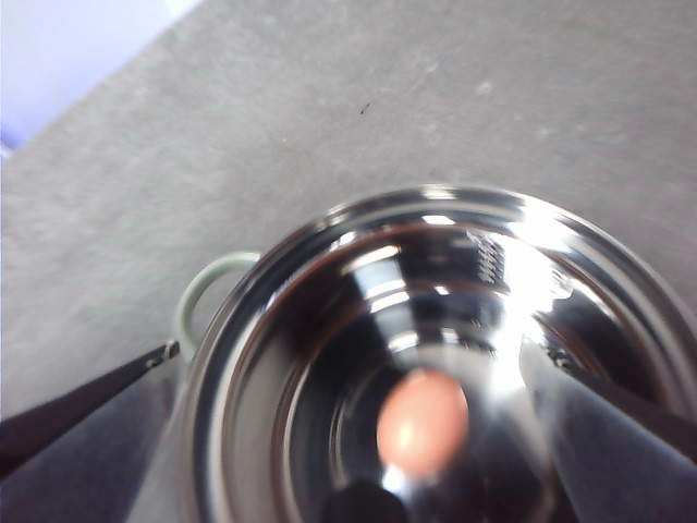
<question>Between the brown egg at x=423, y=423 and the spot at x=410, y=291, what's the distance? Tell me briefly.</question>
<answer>The distance is about 0.074 metres.</answer>
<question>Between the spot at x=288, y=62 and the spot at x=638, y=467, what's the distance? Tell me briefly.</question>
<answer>The distance is about 0.559 metres.</answer>
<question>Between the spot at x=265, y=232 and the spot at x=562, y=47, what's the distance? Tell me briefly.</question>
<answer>The distance is about 0.344 metres.</answer>
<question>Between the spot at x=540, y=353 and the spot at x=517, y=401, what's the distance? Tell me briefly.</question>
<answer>The distance is about 0.196 metres.</answer>
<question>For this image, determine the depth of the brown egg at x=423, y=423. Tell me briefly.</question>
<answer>Approximately 0.255 metres.</answer>
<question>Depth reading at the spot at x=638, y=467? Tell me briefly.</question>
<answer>About 0.089 metres from the camera.</answer>
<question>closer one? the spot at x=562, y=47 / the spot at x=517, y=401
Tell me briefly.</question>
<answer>The spot at x=517, y=401 is closer.</answer>
